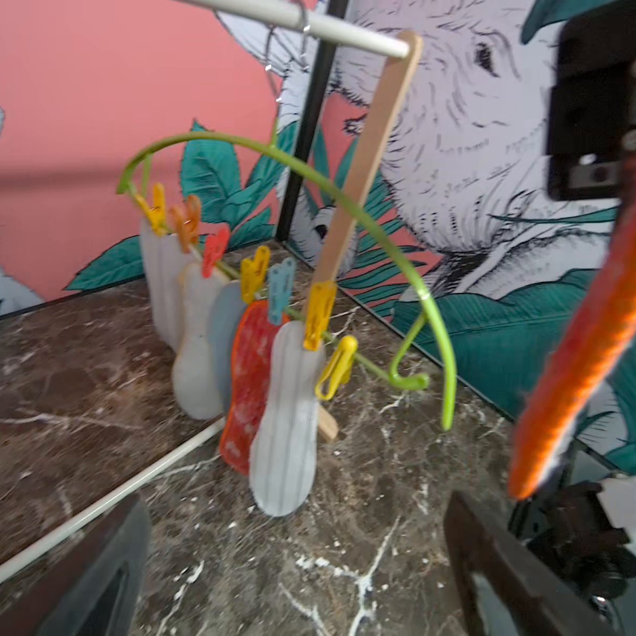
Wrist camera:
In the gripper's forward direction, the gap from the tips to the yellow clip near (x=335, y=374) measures eighteen centimetres.
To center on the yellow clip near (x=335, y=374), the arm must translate right.
